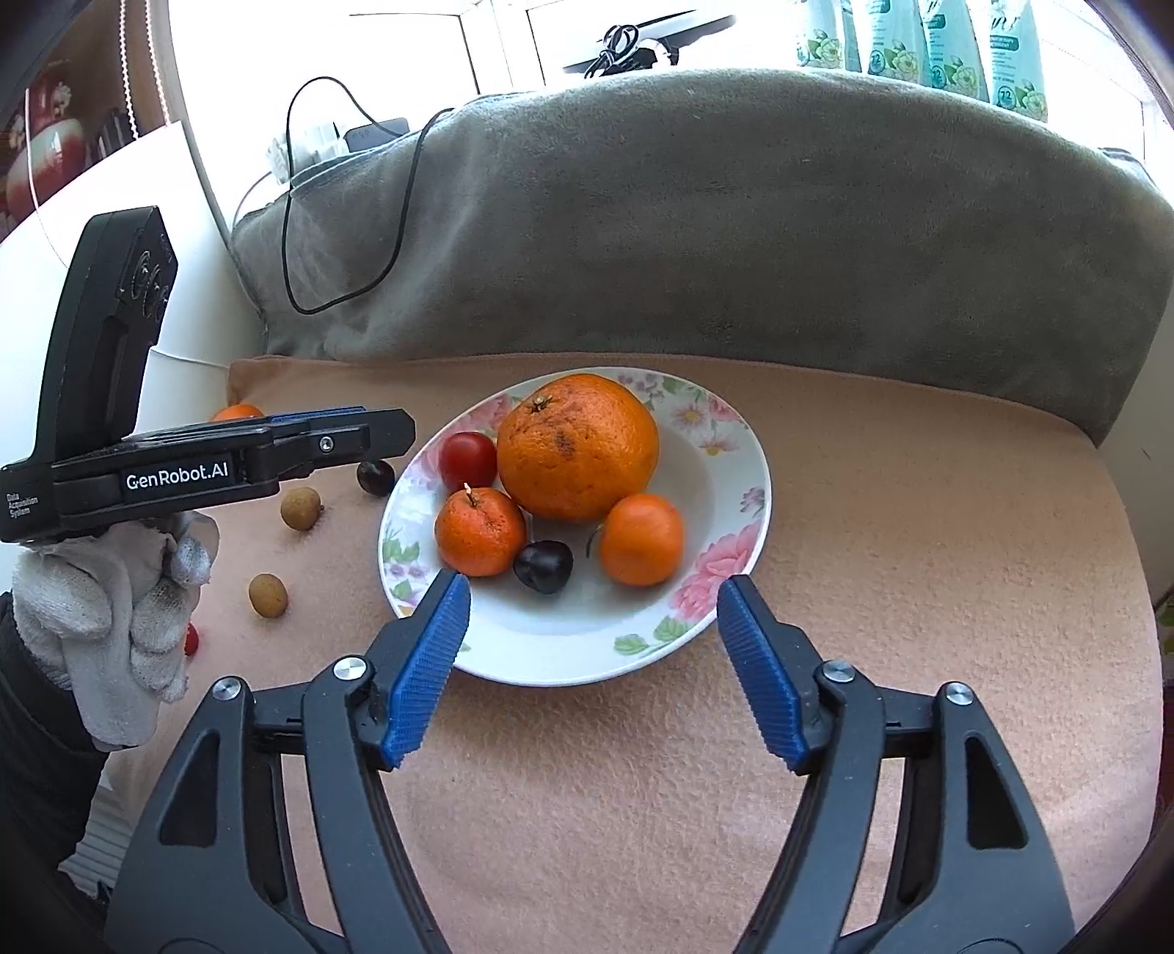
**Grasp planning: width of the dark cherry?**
23mm

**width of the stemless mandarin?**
33mm

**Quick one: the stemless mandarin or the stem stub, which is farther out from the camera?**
the stem stub

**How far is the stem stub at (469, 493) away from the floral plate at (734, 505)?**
112mm

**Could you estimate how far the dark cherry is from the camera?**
181mm

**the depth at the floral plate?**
179mm

